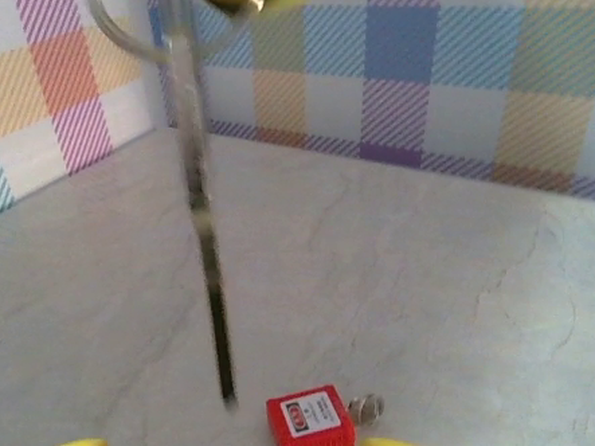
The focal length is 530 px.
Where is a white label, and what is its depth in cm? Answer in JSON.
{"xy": [309, 415], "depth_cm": 31.9}
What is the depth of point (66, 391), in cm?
38.4
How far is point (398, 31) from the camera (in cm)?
64.1
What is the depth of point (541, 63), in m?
0.570
